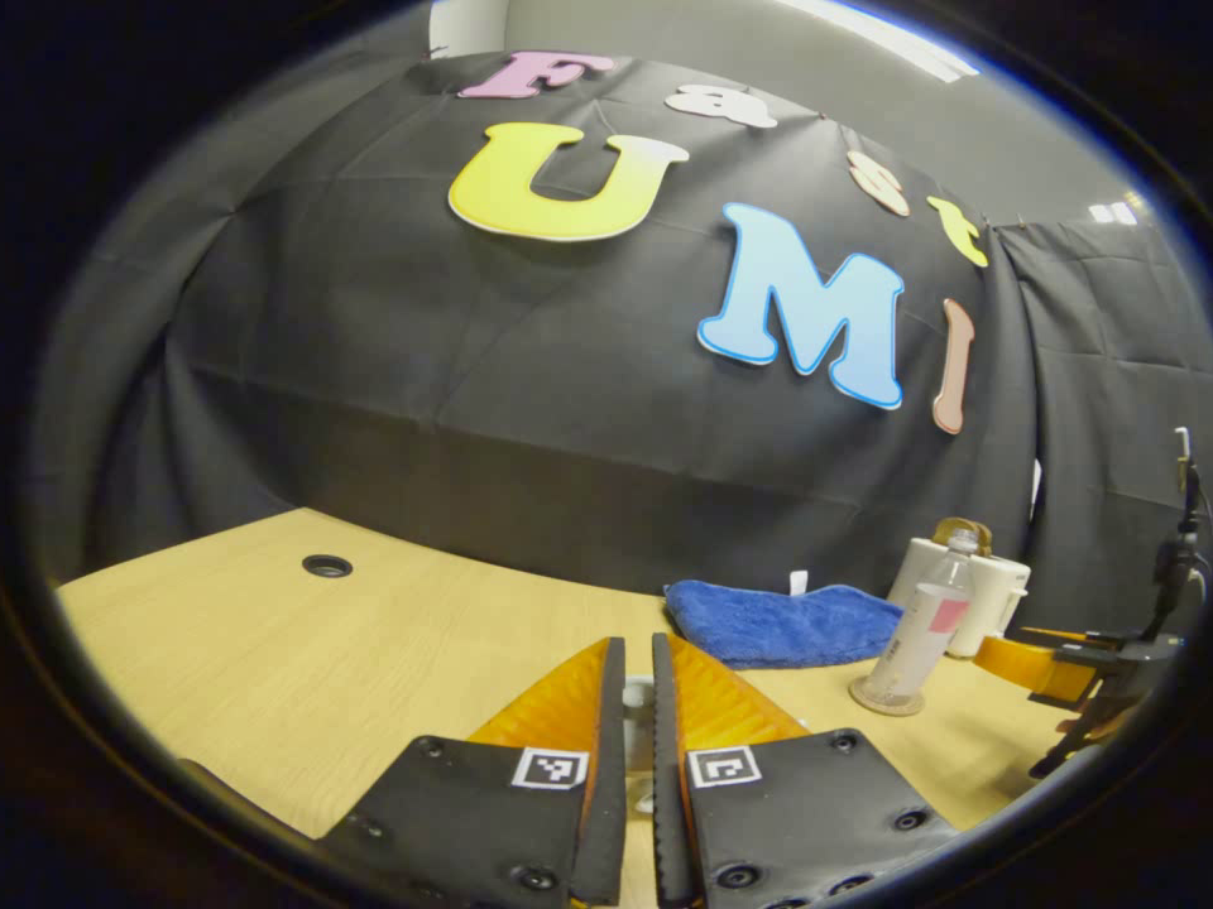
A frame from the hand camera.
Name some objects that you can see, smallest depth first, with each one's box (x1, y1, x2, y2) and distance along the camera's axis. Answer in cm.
clear plastic bottle: [849, 529, 979, 716]; 26.1 cm
yellow letter U: [449, 122, 689, 241]; 44.2 cm
blue towel: [665, 581, 901, 668]; 44.5 cm
blue letter M: [697, 203, 903, 409]; 53.0 cm

